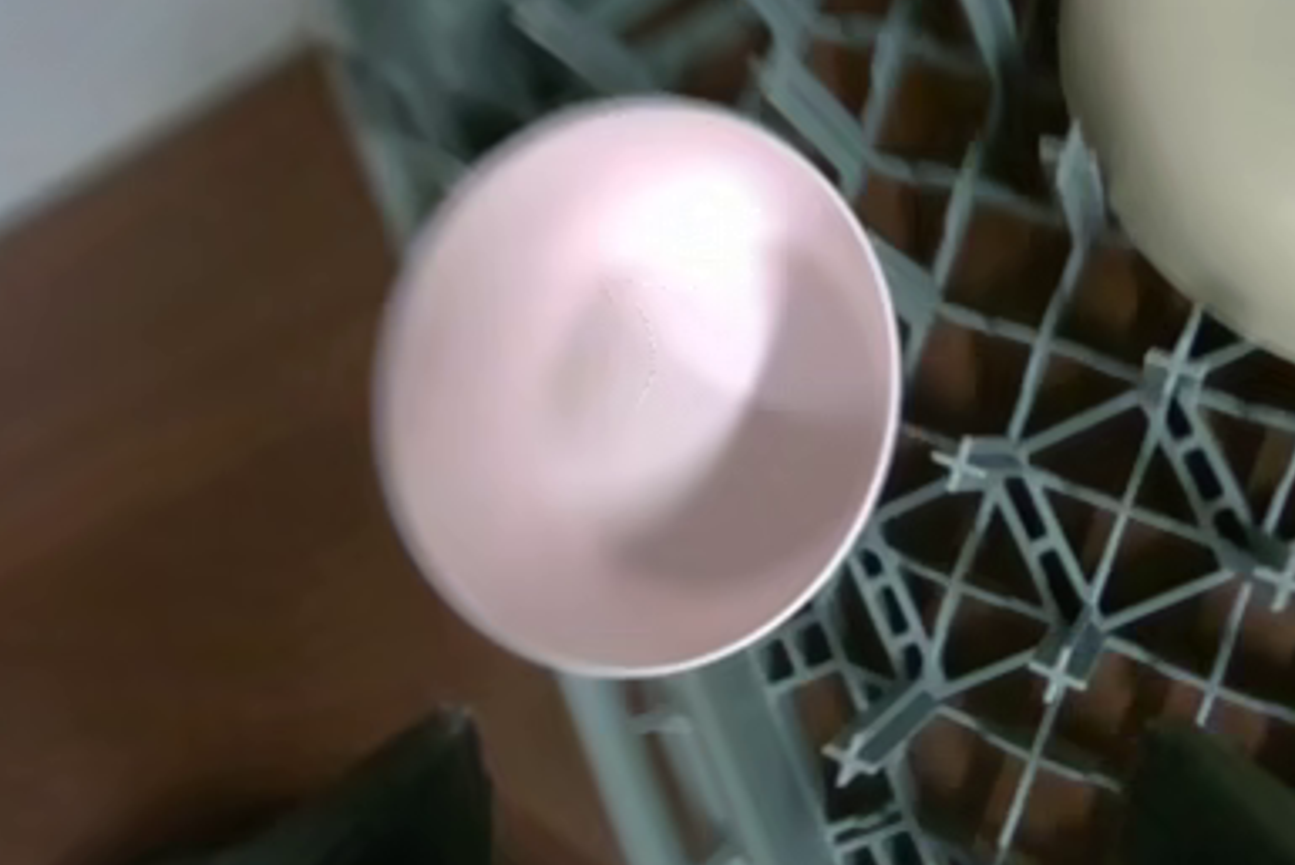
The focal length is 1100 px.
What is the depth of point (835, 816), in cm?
33.5
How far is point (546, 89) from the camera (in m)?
0.371
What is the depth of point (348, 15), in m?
0.315
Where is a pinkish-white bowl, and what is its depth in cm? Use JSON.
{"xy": [637, 388], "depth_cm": 26.3}
